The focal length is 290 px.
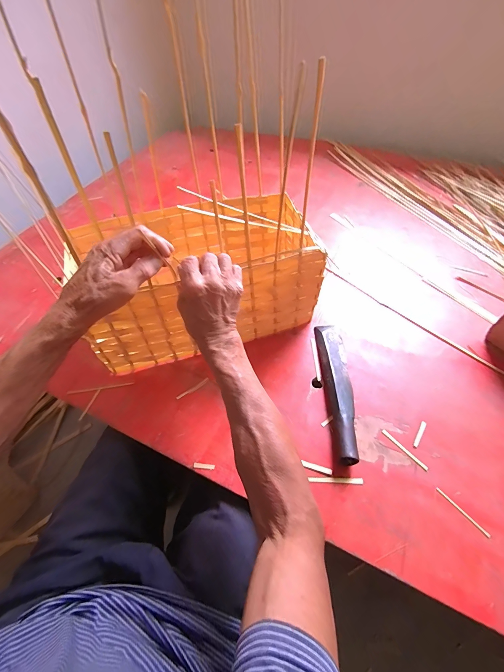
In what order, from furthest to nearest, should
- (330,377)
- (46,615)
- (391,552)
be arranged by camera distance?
(330,377) > (391,552) > (46,615)

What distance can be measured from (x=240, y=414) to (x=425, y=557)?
12.65 inches

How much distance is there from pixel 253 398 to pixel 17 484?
0.870 metres

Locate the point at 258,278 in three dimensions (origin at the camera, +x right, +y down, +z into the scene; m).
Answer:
(0.011, -0.096, 0.485)

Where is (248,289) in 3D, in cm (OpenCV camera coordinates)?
(-0.7, -7.8, 49.2)

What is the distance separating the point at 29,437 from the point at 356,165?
58.25 inches

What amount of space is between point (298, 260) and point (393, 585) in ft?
3.000

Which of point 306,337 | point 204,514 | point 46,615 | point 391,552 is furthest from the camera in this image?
point 306,337

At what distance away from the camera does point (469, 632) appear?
2.307 ft

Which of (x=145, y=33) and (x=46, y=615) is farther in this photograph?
(x=145, y=33)

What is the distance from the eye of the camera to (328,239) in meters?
0.788

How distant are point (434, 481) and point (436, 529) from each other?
6.2 centimetres

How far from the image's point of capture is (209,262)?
37.7 centimetres

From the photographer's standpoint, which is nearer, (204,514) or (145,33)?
(204,514)

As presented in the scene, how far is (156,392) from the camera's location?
54.9 centimetres

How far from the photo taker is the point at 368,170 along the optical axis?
1.002 m

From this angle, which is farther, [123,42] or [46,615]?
[123,42]

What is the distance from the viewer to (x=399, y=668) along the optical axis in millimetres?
679

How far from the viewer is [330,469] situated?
452 millimetres

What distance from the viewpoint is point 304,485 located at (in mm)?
314

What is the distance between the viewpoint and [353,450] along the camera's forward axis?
0.442m

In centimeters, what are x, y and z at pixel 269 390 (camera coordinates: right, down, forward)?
(3.3, 10.0, 53.7)

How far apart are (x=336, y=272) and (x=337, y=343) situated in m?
0.216
